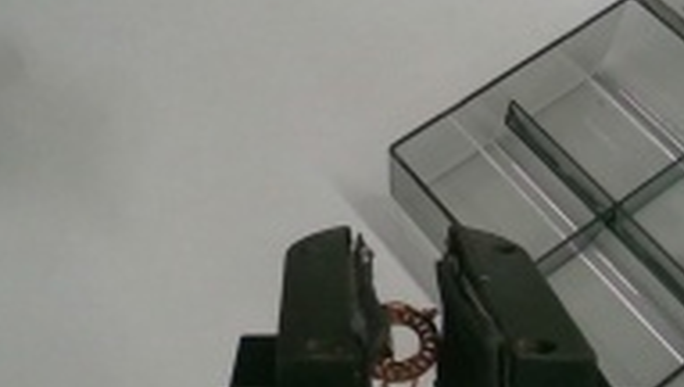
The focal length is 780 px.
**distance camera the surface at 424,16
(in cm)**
Roughly 37.4 cm.

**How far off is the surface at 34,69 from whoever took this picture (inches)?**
Looks like 14.6 in.

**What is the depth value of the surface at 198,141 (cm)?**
34.6 cm or so.

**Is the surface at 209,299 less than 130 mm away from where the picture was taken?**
No.

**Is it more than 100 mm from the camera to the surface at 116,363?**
Yes.

